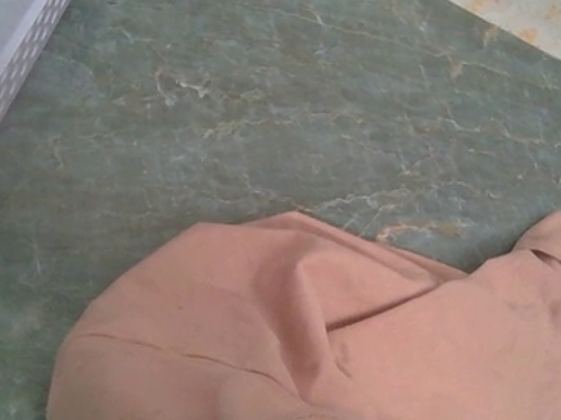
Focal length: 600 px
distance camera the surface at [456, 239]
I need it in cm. The distance between the lens and the surface at [456, 239] is 46.0 cm.
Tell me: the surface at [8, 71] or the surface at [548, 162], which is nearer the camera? Measured from the camera, the closer of the surface at [8, 71] and the surface at [548, 162] is the surface at [8, 71].
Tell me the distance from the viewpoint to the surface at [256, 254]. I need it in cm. Relative to the camera, the surface at [256, 254] sits at a depth of 32.9 cm.
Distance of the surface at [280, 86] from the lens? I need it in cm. In camera coordinates, the surface at [280, 86] has a depth of 45.1 cm.
